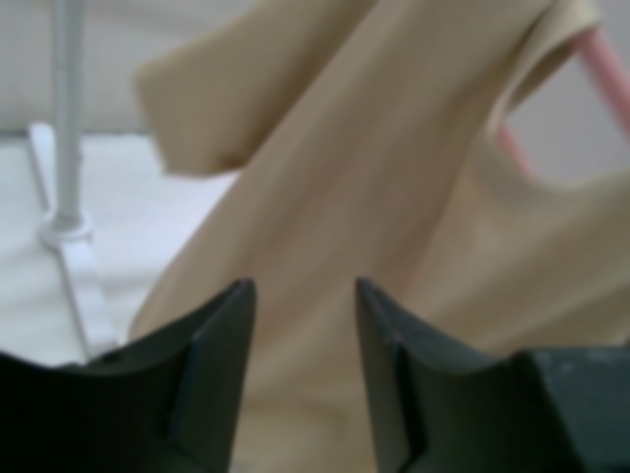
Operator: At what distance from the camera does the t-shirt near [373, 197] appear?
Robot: 0.246 m
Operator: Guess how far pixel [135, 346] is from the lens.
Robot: 0.082 m
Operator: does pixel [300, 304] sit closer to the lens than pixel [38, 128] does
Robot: yes
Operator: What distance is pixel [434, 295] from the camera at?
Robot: 0.246 m
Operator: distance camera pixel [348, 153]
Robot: 0.233 m
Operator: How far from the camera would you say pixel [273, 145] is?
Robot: 0.235 m
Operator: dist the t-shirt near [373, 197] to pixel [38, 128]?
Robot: 0.556 m
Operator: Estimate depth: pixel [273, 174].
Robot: 0.231 m
